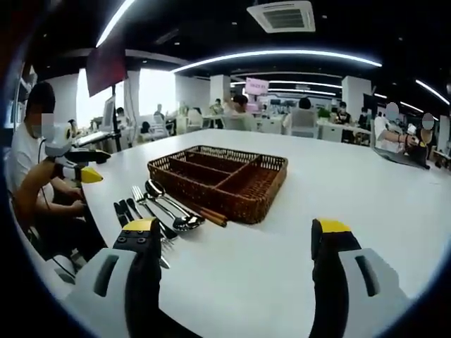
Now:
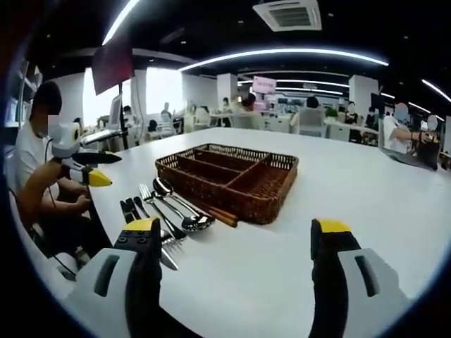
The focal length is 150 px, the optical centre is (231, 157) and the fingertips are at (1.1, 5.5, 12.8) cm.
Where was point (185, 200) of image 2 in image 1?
[176, 201]
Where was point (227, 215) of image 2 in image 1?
[217, 215]
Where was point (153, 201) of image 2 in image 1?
[146, 202]
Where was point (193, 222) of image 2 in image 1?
[183, 222]
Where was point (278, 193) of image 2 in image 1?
[266, 193]
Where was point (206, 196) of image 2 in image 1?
[196, 197]
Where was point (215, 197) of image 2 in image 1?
[205, 198]
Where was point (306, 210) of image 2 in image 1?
[296, 210]
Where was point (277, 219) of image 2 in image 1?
[265, 219]
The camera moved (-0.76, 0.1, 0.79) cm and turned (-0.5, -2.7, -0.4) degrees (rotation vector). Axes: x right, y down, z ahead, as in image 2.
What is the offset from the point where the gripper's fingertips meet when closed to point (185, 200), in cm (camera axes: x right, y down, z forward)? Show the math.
In image 1: (176, 201)
Lens distortion: small
With the camera's turn undone = (176, 201) rotated by (0.5, 2.7, 0.4) degrees = (184, 199)
Shift in x = 184 - 185 = -1 px, too small to triangulate
Estimated depth ≈ 31.3 cm
Right of the camera ≈ -10.3 cm
Down from the camera ≈ 9.5 cm
From the fingertips = (right, down, depth) - fingertips = (-10.3, 9.5, 31.3) - (1.1, 5.5, 12.8) = (-11.4, 4.0, 18.5) cm
Would closing now pinch that exact spot? no
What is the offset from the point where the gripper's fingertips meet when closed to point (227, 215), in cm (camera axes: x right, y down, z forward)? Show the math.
In image 1: (217, 215)
Lens distortion: small
With the camera's turn undone = (217, 215) rotated by (0.5, 2.7, 0.4) degrees = (224, 213)
Shift in x = 224 - 227 = -3 px, too small to triangulate
Estimated depth ≈ 25.8 cm
Right of the camera ≈ -0.7 cm
Down from the camera ≈ 10.5 cm
From the fingertips = (right, down, depth) - fingertips = (-0.7, 10.5, 25.8) - (1.1, 5.5, 12.8) = (-1.8, 5.0, 13.0) cm
Would closing now pinch that exact spot? no
